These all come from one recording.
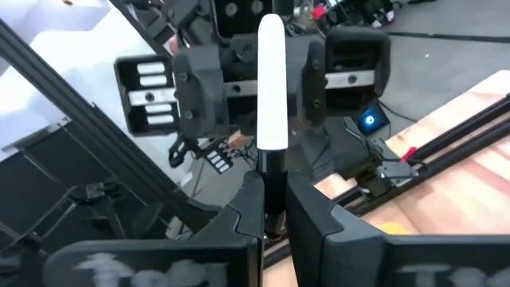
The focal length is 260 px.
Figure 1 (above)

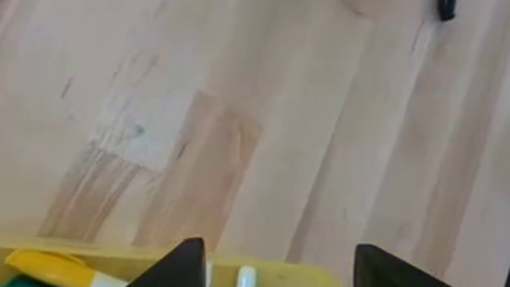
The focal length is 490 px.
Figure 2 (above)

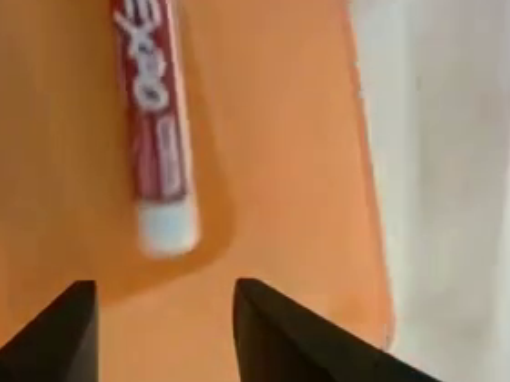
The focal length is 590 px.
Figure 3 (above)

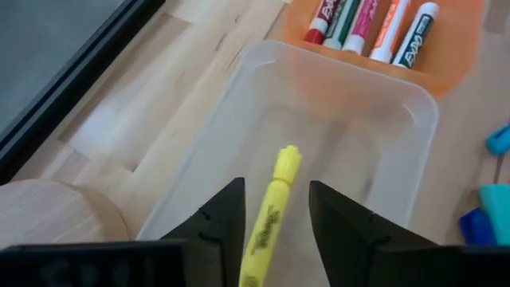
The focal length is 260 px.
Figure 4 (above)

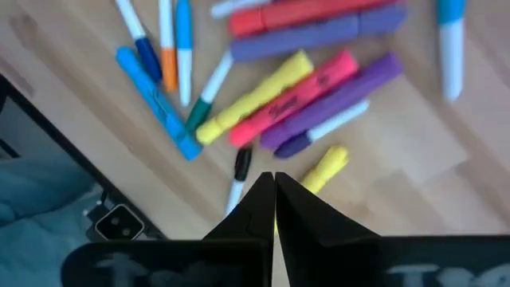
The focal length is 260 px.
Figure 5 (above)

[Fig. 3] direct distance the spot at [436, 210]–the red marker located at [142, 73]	13.1 centimeters
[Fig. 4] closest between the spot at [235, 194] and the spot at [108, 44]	The spot at [235, 194]
